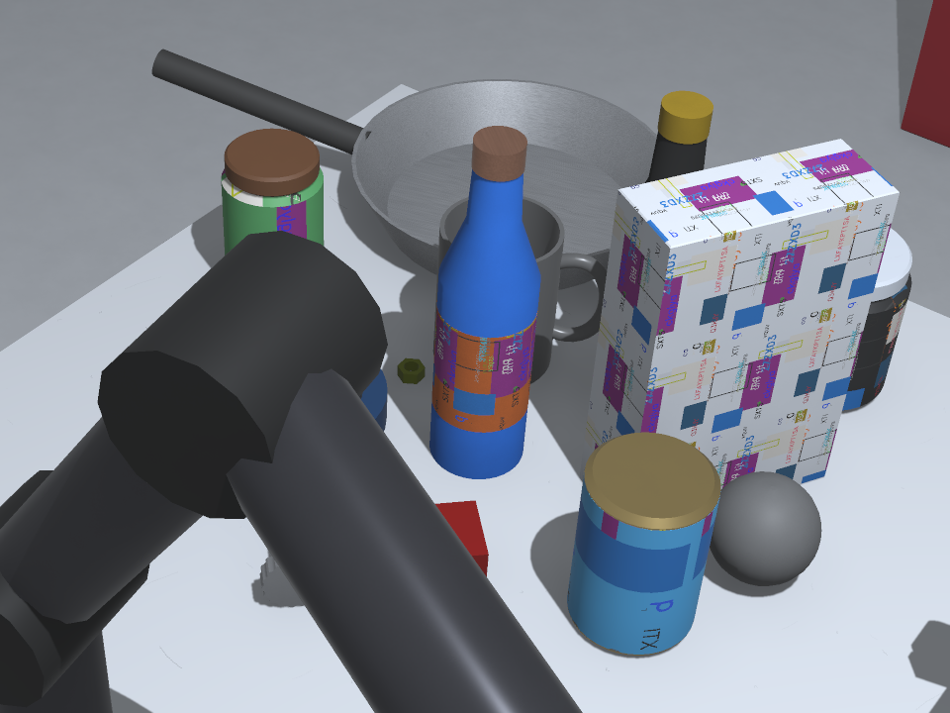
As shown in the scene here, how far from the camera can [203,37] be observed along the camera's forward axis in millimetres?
3117

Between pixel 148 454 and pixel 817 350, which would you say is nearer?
pixel 148 454

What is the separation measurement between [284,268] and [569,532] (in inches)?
19.67

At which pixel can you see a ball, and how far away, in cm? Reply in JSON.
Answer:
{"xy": [765, 529], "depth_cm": 95.9}

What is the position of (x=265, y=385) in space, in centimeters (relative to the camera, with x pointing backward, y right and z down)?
(-53.2, -6.6, 0.9)

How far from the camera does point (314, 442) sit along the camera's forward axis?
1.746 feet

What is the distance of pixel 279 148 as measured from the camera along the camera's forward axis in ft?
3.718

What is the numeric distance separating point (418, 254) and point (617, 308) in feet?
0.901

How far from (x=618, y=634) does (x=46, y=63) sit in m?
2.337

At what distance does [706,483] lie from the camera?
90.8 cm

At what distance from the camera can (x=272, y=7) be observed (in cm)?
321.5

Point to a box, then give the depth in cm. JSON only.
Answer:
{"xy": [740, 308], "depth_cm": 93.8}

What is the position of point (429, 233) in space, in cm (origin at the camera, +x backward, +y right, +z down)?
(-124.6, -3.3, -9.1)

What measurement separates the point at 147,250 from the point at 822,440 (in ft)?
5.705

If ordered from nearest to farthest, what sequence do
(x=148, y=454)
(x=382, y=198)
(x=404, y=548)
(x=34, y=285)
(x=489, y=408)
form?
(x=404, y=548) < (x=148, y=454) < (x=489, y=408) < (x=382, y=198) < (x=34, y=285)

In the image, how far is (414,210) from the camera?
1266 millimetres

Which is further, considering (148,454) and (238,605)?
(238,605)

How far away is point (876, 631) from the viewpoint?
3.218 feet

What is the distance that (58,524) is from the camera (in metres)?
0.634
